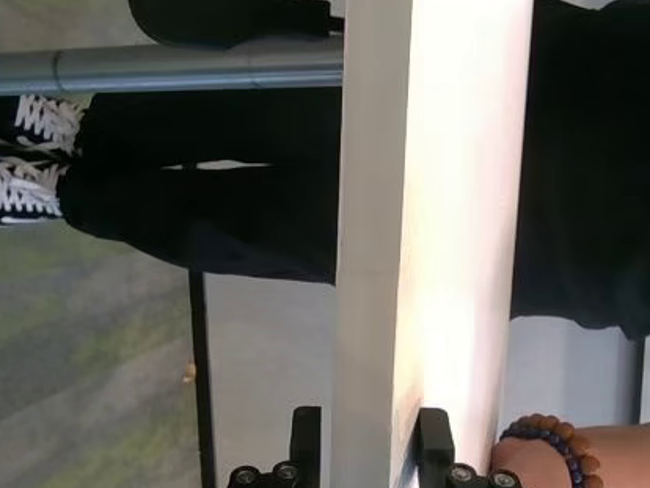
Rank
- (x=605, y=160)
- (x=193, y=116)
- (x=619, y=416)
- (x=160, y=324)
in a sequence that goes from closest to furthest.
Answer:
1. (x=605, y=160)
2. (x=193, y=116)
3. (x=619, y=416)
4. (x=160, y=324)

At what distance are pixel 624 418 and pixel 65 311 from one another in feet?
3.589

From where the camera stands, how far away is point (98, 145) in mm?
974

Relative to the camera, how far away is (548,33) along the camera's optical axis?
27.03 inches

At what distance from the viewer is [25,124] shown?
37.85 inches

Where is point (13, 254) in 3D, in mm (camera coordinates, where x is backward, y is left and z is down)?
(-1023, 518, 18)

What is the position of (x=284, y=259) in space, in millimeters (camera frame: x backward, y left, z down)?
(-772, 50, 20)

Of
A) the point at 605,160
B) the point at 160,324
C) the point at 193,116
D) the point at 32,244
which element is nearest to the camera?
the point at 605,160

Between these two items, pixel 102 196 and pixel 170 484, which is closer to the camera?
pixel 102 196

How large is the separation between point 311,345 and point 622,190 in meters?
0.942

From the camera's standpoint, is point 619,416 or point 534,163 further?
point 619,416

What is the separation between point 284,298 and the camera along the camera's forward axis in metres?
1.458

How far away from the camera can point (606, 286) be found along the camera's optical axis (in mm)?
640

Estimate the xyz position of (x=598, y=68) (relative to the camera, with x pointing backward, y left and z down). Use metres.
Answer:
(-0.641, -0.282, -0.181)

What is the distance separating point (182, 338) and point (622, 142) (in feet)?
3.767

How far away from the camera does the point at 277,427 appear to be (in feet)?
4.939

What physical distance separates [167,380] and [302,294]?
1.241ft

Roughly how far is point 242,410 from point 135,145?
836 millimetres

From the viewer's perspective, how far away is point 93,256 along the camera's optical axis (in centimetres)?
120.6

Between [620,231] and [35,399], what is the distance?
96.6 cm

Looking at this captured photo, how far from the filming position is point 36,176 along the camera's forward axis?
968 mm

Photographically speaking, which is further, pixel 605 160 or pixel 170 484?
pixel 170 484

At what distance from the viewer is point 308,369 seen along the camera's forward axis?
1.454 m
